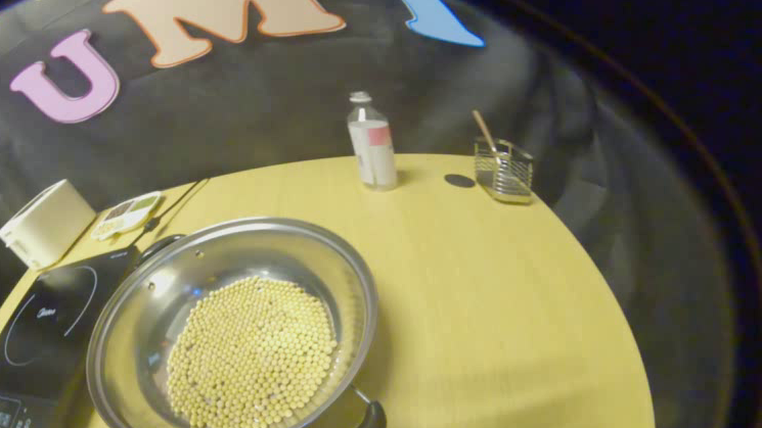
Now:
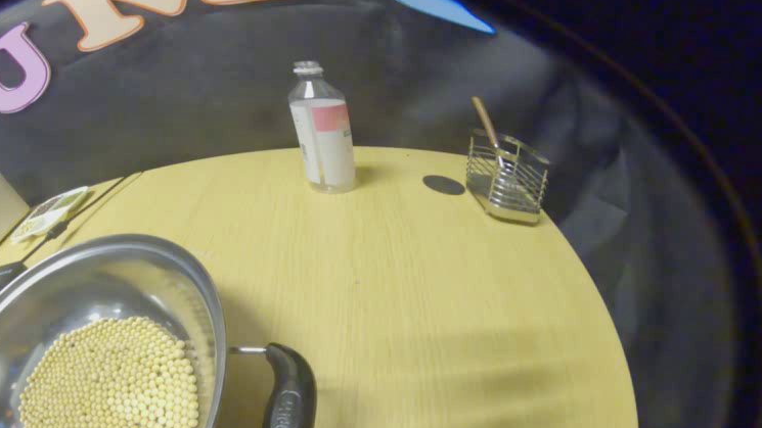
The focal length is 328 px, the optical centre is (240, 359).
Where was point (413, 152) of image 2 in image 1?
[433, 156]
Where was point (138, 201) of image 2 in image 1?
[219, 202]
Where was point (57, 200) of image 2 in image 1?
[131, 204]
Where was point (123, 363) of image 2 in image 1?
[266, 313]
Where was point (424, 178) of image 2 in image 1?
[445, 176]
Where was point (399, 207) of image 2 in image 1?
[431, 199]
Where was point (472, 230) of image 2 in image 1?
[486, 213]
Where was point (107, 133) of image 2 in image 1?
[177, 144]
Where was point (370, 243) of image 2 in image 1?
[420, 225]
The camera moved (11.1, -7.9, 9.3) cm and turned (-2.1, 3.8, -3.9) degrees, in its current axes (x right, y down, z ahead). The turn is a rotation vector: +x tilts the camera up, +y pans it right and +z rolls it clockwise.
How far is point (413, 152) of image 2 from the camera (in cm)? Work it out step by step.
Match in image 1: (433, 156)
Lens distortion: too large to triangulate
Depth ≈ 38.1 cm
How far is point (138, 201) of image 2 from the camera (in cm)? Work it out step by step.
Match in image 1: (219, 202)
Lens distortion: too large to triangulate
Depth ≈ 45.7 cm
